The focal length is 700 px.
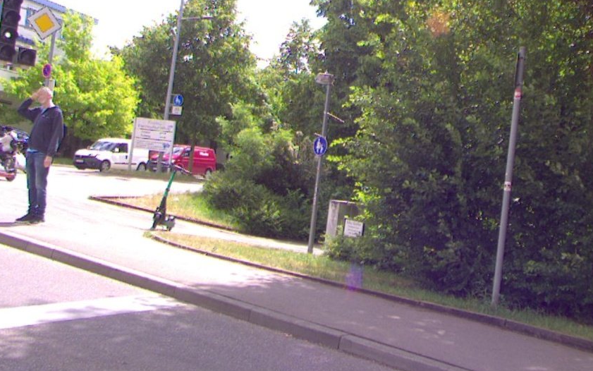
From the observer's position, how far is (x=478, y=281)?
29.0 ft

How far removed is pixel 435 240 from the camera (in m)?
9.07

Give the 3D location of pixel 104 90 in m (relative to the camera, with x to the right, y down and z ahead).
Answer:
(-12.14, -5.87, 45.93)

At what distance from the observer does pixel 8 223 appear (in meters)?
10.3

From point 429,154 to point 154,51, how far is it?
20695mm

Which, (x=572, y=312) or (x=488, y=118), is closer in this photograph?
(x=572, y=312)

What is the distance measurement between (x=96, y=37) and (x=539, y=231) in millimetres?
45126

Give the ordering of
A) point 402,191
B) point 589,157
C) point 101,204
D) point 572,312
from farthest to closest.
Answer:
point 101,204
point 402,191
point 572,312
point 589,157

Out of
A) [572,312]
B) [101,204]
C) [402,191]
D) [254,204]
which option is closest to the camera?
[572,312]

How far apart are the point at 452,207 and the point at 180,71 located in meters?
22.0

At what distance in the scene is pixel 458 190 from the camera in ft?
29.0

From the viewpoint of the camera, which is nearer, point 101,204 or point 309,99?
point 101,204

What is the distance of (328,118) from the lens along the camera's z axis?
25011mm

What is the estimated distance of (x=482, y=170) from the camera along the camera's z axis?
8624 mm

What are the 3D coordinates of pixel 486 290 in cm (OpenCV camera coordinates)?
(218, 116, 778)

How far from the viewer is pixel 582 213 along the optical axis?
8229mm

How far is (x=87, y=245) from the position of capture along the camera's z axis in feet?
29.5

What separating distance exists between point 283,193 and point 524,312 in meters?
14.4

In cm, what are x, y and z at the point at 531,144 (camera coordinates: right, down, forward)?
(298, -50, 853)

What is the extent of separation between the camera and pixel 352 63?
2630cm

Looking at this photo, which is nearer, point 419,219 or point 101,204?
point 419,219

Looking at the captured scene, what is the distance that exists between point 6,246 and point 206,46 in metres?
21.0

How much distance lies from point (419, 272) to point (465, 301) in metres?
1.73
